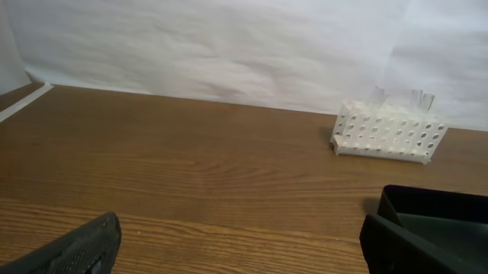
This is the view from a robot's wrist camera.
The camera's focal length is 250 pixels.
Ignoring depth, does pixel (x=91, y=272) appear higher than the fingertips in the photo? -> No.
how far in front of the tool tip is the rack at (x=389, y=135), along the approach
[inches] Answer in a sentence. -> The along-axis distance from the fingertips to the rack at (x=389, y=135) works out to 13.3 in.
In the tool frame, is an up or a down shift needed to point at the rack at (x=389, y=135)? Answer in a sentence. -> To aim directly at the rack at (x=389, y=135), the end effector must shift, in its own frame, down.
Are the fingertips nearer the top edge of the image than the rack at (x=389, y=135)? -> No.
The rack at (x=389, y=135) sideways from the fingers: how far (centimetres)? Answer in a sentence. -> The horizontal offset in the image from the tool tip to the rack at (x=389, y=135) is 24.6 cm to the right.
